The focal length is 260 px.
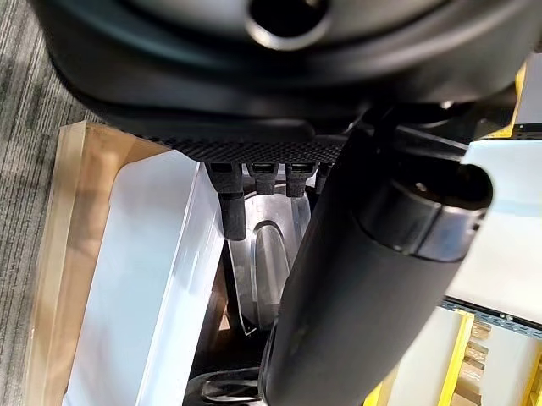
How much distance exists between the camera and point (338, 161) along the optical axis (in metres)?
0.061

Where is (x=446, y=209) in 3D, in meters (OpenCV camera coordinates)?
(0.030, -0.001, 0.048)

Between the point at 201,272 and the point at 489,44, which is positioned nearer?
the point at 489,44

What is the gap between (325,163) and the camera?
0.474 ft

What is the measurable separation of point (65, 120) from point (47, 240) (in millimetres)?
215

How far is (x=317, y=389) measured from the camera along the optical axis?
0.259 feet

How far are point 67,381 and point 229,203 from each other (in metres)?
0.425

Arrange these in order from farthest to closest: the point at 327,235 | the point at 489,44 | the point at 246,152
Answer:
the point at 246,152
the point at 327,235
the point at 489,44

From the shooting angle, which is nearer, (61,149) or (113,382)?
(113,382)

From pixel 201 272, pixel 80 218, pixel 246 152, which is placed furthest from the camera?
pixel 80 218

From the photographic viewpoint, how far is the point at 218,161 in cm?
9.7

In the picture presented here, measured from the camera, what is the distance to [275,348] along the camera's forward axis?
8.2cm

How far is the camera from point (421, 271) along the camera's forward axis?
0.054 metres

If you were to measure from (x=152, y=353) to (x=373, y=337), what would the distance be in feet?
0.648

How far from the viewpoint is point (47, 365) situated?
36.5cm

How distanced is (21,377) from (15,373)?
1.3 cm

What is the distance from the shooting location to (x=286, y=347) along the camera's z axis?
7.6 centimetres

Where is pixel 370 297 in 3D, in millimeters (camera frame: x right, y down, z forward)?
(20, 19, 59)

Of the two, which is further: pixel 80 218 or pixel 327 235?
pixel 80 218

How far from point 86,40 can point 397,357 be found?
0.096 meters

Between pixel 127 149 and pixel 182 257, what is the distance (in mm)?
277

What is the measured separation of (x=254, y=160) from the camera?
0.093 meters

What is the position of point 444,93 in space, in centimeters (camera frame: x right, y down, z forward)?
(2.8, -2.1, 4.4)
